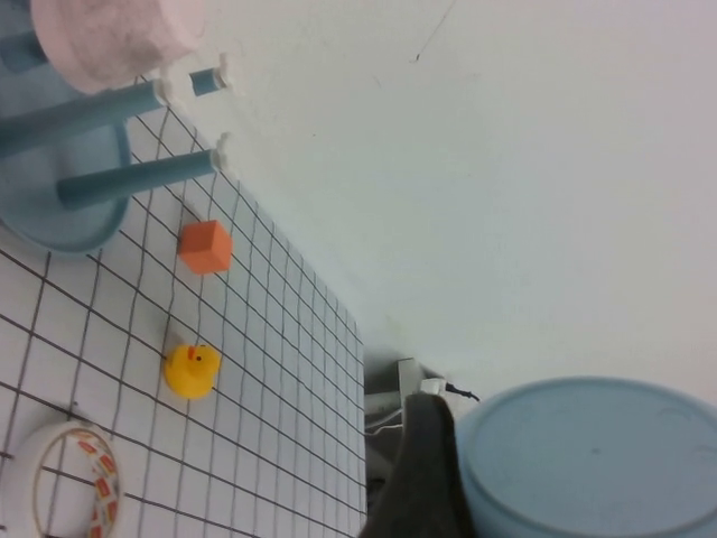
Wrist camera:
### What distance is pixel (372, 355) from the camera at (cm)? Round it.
It's 125 cm away.

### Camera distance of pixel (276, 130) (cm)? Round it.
73 cm or so.

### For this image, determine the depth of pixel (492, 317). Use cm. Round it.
About 110 cm.

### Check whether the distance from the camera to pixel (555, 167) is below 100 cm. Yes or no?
yes

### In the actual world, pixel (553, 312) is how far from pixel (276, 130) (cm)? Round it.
About 57 cm.

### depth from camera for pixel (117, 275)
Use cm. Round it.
Its depth is about 54 cm.

